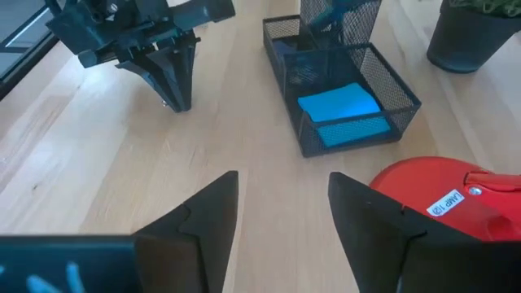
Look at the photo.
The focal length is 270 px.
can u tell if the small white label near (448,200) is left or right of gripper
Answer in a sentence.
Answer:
To center on the small white label near (448,200), the arm must translate right.
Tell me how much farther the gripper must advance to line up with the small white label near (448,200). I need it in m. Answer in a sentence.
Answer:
In the pointing direction, the distance still to close between the jaws and the small white label near (448,200) is 0.083m.
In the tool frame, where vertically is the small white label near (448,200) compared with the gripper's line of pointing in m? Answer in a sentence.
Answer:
From the hand camera's perspective, the small white label near (448,200) is offset from the gripper centerline by 0.057m down.
